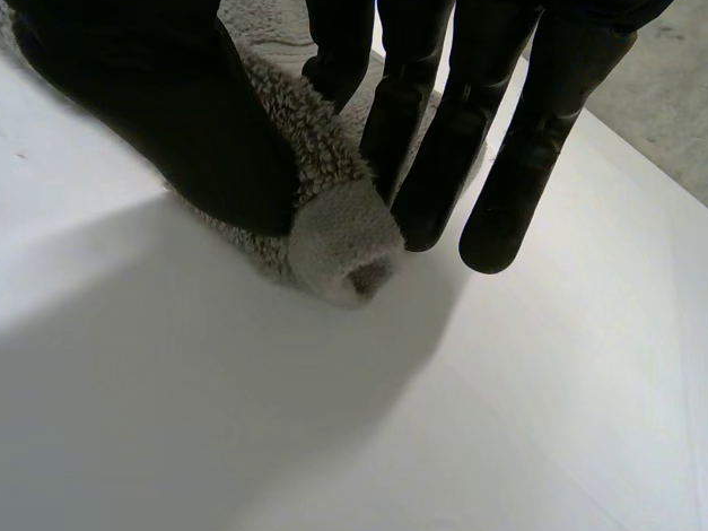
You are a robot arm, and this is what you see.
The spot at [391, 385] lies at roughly 14 centimeters from the camera.
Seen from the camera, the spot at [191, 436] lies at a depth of 11 centimeters.
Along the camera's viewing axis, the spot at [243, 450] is 11 centimeters out.
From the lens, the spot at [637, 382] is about 21 centimeters away.
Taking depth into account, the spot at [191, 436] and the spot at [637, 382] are 20 centimeters apart.
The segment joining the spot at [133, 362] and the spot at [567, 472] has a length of 15 centimeters.
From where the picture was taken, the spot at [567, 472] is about 16 centimeters away.
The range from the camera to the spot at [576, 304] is 22 centimeters.
